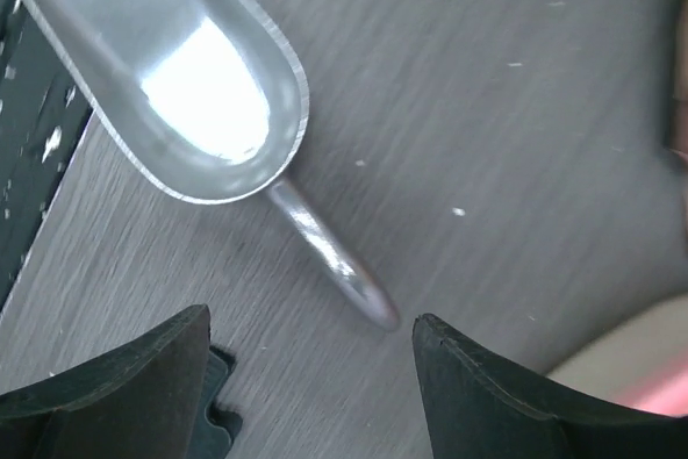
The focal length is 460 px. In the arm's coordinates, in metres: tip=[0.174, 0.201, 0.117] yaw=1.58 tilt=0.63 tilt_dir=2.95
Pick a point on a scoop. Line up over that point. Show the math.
Scoop: at (188, 73)
Going straight down, the gripper lands at: (285, 248)
Error right in the picture: about -0.047 m
Error up in the picture: about 0.088 m
Picture right, in the arm's axes = (cos(yaw), sin(yaw)) = (cos(1.58), sin(1.58)) = (-0.009, 1.000)
Picture up, in the arm's axes = (-sin(yaw), cos(yaw)) = (-1.000, -0.009)
Move = error right * picture right + error up * picture up = -0.047 * (-0.009, 1.000) + 0.088 * (-1.000, -0.009) = (-0.088, -0.048) m
Goal = tip + move = (0.174, 0.201) + (-0.088, -0.048) = (0.086, 0.153) m
Distance to move = sqrt((-0.088)^2 + (-0.048)^2) = 0.100 m
Lined up to begin with (within 0.02 m)? 0.100 >= 0.02, so no
